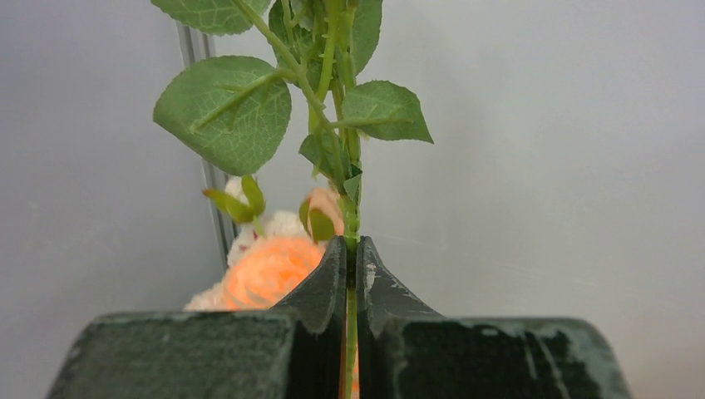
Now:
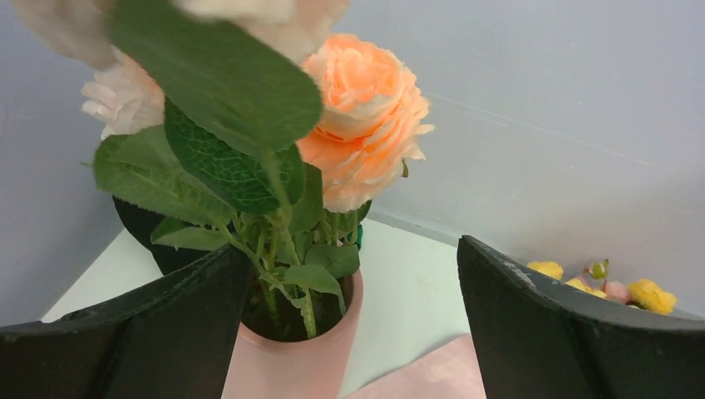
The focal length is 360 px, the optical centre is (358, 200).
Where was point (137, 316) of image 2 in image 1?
on the gripper
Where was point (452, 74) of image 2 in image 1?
[477, 233]
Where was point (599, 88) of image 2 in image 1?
[625, 240]
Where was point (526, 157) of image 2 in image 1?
[568, 304]
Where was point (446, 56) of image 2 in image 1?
[468, 219]
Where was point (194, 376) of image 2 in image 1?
on the gripper
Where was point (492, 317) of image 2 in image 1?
on the gripper
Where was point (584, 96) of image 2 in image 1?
[611, 247]
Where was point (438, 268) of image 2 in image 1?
out of view
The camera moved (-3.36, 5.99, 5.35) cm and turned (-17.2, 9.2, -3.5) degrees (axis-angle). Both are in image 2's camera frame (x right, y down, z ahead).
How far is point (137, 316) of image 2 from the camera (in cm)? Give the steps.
In image 1: it moves with the camera, so can't triangulate
Depth ≈ 7.3 cm
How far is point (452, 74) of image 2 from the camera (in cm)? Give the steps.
In image 1: (477, 233)
Lens distortion: small
Without the rotation = (477, 233) rotated by (17.2, -9.2, 3.5) degrees = (418, 130)
Shift in y = 130 - 74 = 56 px
Pixels from centre = 130 - 200 = -70 px
Depth = (focal length * move down - pixels from centre * move ahead) / shift = (360 * 5.99 - (-70) * 5.35) / 56 = (2156.4 - (-374.5)) / 56 = 2530.9 / 56 = 45.2 cm
